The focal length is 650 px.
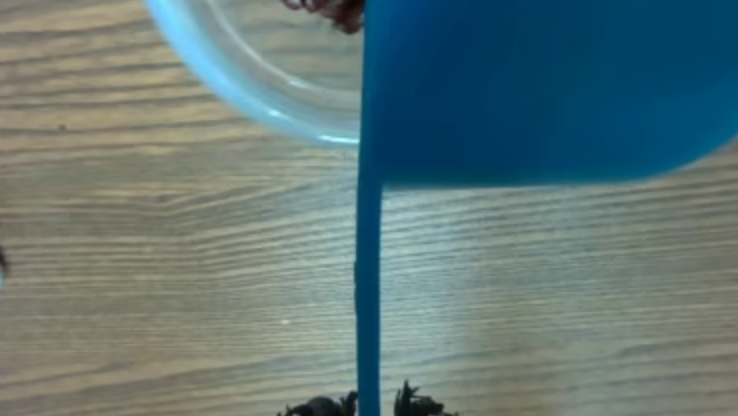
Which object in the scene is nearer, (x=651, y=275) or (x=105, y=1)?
(x=105, y=1)

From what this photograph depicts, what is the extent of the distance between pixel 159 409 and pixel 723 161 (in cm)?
27.4

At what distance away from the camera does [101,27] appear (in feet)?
0.673

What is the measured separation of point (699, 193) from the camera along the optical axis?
21.2 centimetres

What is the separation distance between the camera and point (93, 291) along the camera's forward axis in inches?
11.02

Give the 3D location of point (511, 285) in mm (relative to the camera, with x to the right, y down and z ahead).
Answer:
(54, 29, 247)

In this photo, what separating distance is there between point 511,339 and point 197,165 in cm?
14.1

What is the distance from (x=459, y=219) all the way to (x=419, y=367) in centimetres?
8.3

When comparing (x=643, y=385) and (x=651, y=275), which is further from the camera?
(x=643, y=385)

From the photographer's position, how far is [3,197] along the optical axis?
0.833 feet

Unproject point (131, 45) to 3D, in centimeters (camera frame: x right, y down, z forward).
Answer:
(-7.6, -5.2, 20.7)

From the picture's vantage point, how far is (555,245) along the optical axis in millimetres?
233

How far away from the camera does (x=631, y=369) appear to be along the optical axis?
266mm

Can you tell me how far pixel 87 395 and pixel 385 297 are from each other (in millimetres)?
171

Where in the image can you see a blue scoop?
[629,3]

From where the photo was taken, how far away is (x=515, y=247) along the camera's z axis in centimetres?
23.6

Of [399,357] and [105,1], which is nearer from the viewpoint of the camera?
[105,1]

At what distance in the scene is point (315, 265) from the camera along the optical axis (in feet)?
0.833
